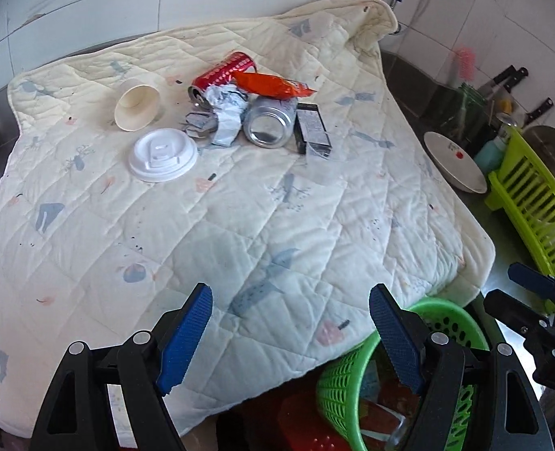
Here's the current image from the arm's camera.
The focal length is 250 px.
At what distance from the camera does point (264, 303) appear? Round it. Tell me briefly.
The z-distance from the camera to point (264, 303) is 8 inches.
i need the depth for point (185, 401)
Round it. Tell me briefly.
The camera is separated from point (185, 401) by 6 inches.
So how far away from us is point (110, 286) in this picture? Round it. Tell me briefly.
Measured from the camera, point (110, 286) is 8 inches away.
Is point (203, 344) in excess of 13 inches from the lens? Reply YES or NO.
NO
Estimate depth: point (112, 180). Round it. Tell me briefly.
The distance between the lens and point (112, 180) is 10 inches.
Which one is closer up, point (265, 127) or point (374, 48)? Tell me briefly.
Comparing how far point (265, 127) and point (374, 48) are from the camera, the nearer is point (265, 127).
